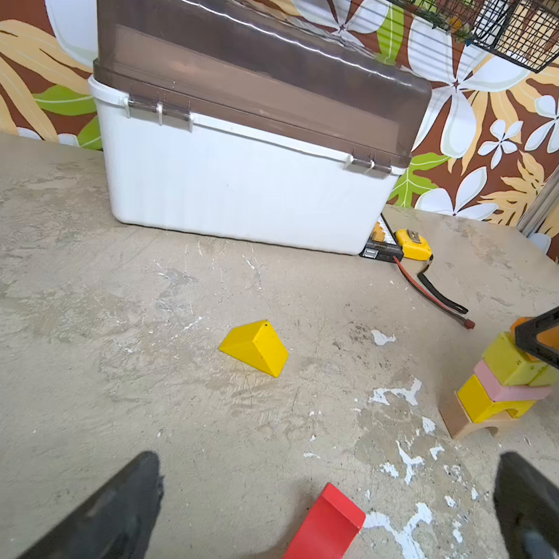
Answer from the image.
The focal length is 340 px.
Q: For alignment with the tower, is a left correction of the hand required? (yes/no)
A: No
Q: For the red arch, give the up-or-down offset from the gripper's boresight in the wrist image.
A: 13.6 centimetres down
Q: Forward gap along the gripper's pointing direction between gripper tips and the red arch?
A: 5.8 centimetres
